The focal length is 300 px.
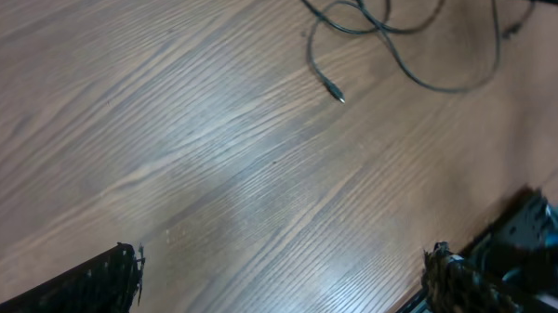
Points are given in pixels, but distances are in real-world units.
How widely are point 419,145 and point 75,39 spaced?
1.601ft

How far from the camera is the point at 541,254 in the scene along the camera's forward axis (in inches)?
13.01

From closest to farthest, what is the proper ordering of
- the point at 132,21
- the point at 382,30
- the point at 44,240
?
the point at 44,240 < the point at 132,21 < the point at 382,30

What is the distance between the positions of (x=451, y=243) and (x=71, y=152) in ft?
1.768

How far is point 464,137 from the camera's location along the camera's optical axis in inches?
18.67

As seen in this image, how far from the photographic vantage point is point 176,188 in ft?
1.253

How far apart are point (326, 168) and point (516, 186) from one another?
1.105ft

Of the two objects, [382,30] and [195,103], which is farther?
[382,30]

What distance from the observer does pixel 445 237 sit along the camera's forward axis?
0.455 metres

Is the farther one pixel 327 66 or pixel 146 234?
pixel 327 66

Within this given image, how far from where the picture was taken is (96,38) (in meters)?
0.375

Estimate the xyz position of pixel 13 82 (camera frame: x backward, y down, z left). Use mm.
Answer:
(-354, -86, 307)

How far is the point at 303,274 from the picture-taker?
0.407m

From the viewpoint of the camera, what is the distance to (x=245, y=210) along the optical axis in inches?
15.64

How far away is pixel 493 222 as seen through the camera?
0.475m

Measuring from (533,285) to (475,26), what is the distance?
1.322 feet

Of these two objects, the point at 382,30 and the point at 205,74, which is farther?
the point at 382,30

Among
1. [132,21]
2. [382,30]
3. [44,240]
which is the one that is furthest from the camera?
[382,30]

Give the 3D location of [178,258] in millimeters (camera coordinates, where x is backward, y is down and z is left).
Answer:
(-377, 127, 125)

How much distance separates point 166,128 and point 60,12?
0.187 m

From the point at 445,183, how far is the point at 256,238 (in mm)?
304

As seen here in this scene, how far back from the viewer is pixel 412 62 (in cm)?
46.4

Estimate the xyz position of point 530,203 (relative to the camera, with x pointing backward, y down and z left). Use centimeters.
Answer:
(-46.9, 7.6, -40.3)
